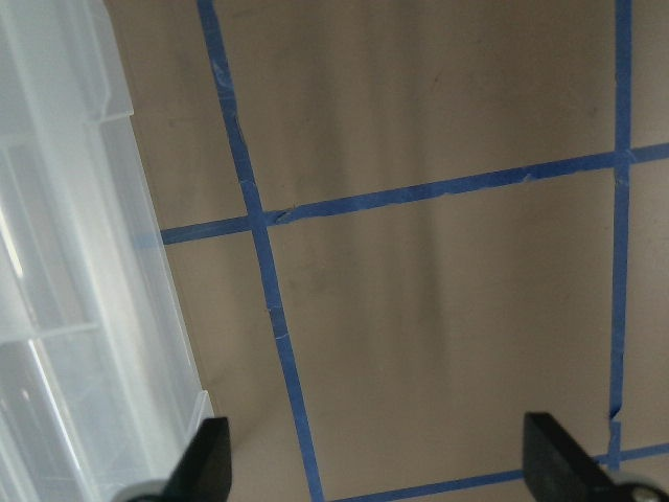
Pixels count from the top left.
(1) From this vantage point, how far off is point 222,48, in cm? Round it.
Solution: 28
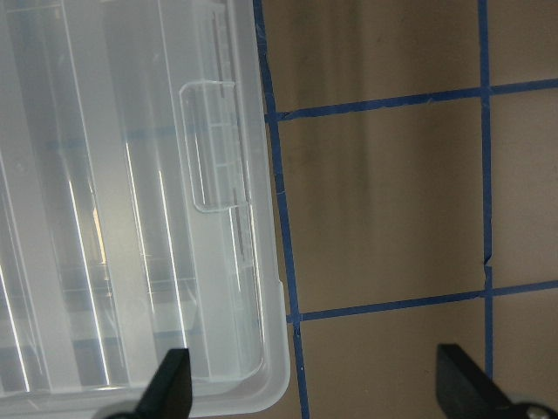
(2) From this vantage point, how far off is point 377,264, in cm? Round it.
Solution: 49
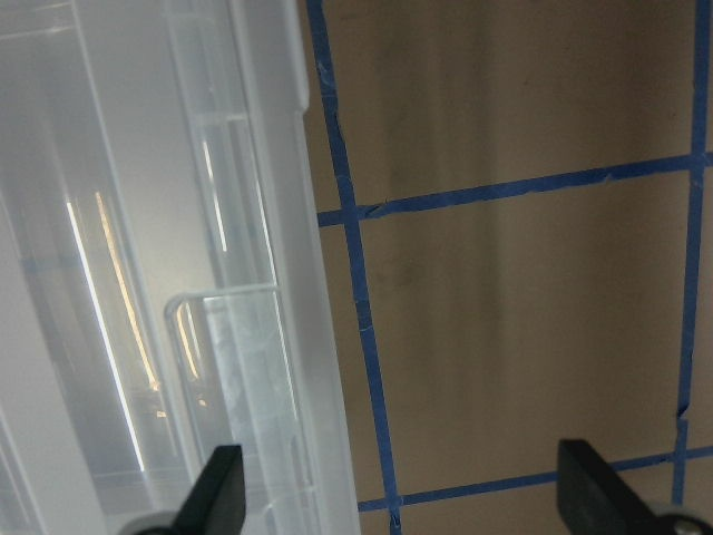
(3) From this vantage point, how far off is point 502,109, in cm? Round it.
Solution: 33
